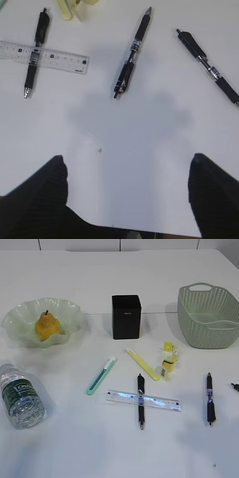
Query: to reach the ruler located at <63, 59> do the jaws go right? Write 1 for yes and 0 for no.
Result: 0
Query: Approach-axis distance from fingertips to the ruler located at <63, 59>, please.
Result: 27.6cm
